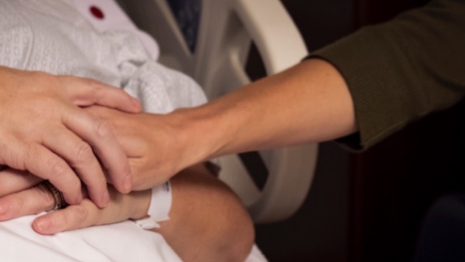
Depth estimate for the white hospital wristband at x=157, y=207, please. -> ~1039 mm
